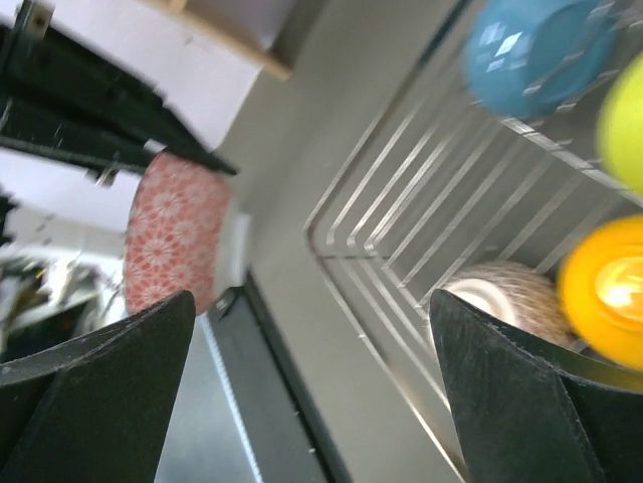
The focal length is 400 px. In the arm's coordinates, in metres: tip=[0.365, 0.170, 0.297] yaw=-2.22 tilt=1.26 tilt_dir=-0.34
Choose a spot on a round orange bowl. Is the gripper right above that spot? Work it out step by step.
Round orange bowl: at (601, 274)
Where the gripper would land: (531, 328)
Offset right in the image ≈ 0.068 m
Offset up in the image ≈ 0.029 m
Image right, in the arm's axes = (cos(yaw), sin(yaw)) = (cos(-2.22), sin(-2.22)) = (-0.605, -0.797)
Image up, in the arm's axes = (-sin(yaw), cos(yaw)) = (0.797, -0.605)
Move = offset right × image right + offset up × image up = 0.068 × (-0.605, -0.797) + 0.029 × (0.797, -0.605) = (-0.018, -0.072) m
New position = tip + move = (0.365, 0.170) + (-0.018, -0.072) = (0.347, 0.098) m
Length of the move = √((-0.018)² + (-0.072)²) = 0.074 m
Lined up (within 0.02 m)? 0.074 ≥ 0.02, so no
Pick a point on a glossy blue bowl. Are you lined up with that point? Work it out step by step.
Glossy blue bowl: at (520, 37)
Where the gripper would land: (531, 328)
Offset right in the image ≈ 0.051 m (measured in the arm's xy plane; from this camera angle, the point appears left of the landing spot)
Offset up in the image ≈ 0.204 m
Image right, in the arm's axes = (cos(yaw), sin(yaw)) = (cos(-2.22), sin(-2.22)) = (-0.605, -0.797)
Image up, in the arm's axes = (-sin(yaw), cos(yaw)) = (0.797, -0.605)
Move = offset right × image right + offset up × image up = 0.051 × (-0.605, -0.797) + 0.204 × (0.797, -0.605) = (0.132, -0.164) m
New position = tip + move = (0.365, 0.170) + (0.132, -0.164) = (0.497, 0.006) m
Length of the move = √(0.132² + (-0.164)²) = 0.211 m
Lined up (within 0.02 m)? 0.211 ≥ 0.02, so no
